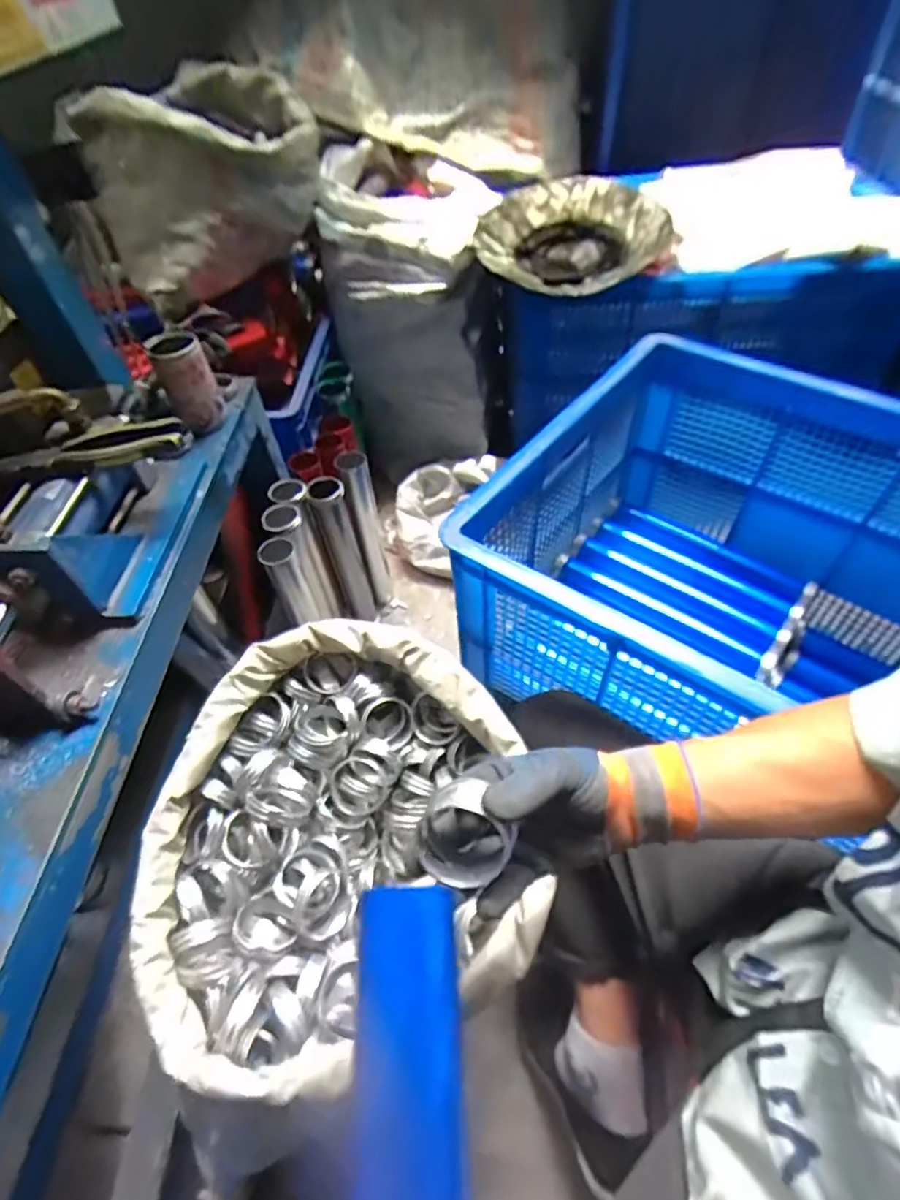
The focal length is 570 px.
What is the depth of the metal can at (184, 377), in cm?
76.8
